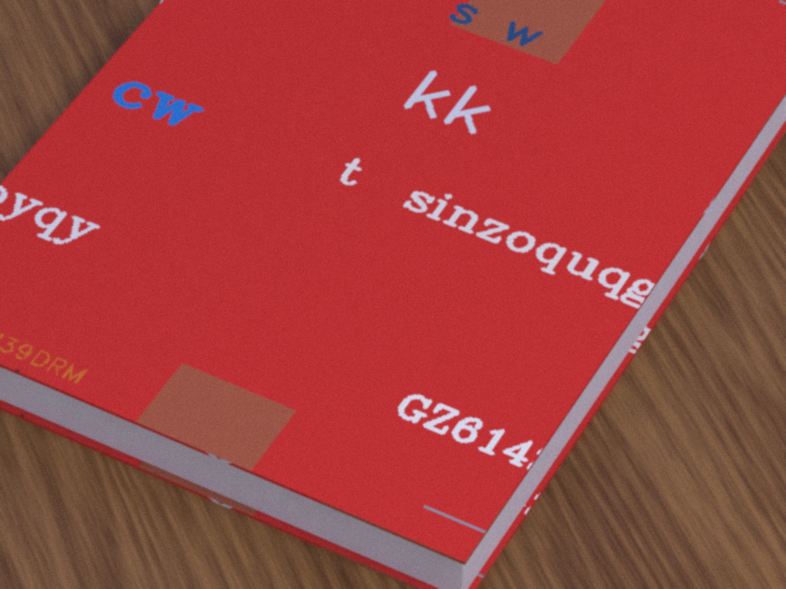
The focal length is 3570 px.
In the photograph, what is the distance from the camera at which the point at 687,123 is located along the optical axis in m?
0.868

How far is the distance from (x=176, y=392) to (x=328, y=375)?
0.114 feet

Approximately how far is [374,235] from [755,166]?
0.103 m

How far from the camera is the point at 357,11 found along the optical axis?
895mm

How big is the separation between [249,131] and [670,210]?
0.104m

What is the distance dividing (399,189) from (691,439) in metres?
0.094

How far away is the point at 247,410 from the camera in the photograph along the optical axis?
31.63 inches

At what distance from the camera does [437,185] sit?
85.3 cm

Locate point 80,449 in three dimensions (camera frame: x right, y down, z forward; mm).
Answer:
(-71, 35, 817)

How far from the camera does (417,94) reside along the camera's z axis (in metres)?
0.874

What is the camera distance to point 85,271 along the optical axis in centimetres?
83.2

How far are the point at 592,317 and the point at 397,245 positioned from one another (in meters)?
0.051

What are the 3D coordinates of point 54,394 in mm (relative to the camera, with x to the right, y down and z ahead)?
(-77, 23, 813)

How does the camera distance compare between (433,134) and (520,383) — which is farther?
(433,134)

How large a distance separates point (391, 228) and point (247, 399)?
0.063 metres

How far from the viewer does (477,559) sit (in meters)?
0.787

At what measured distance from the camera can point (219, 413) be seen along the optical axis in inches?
31.60

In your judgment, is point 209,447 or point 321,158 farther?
point 321,158

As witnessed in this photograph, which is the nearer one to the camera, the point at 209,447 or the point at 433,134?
the point at 209,447

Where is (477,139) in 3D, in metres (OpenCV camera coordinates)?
(0.021, -0.037, 0.864)

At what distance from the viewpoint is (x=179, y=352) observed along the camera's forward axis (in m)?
0.815
